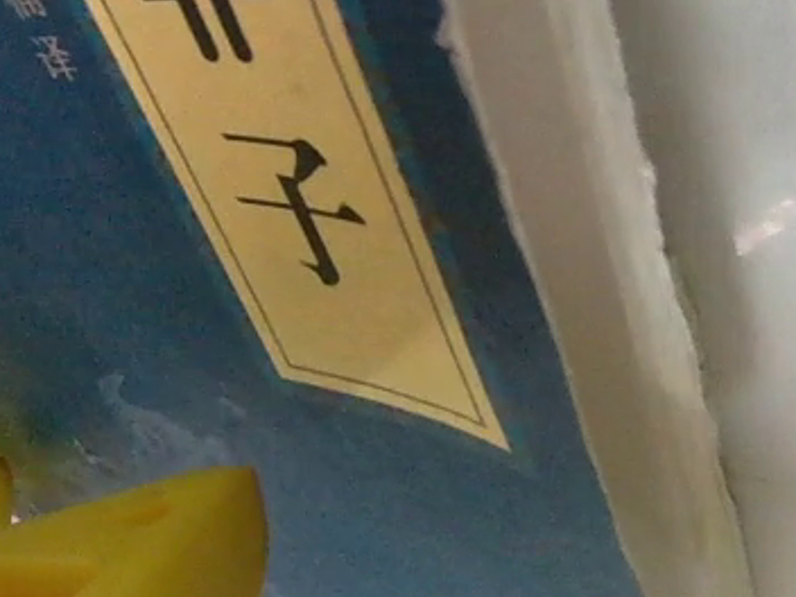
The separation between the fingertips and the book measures 0.061m.
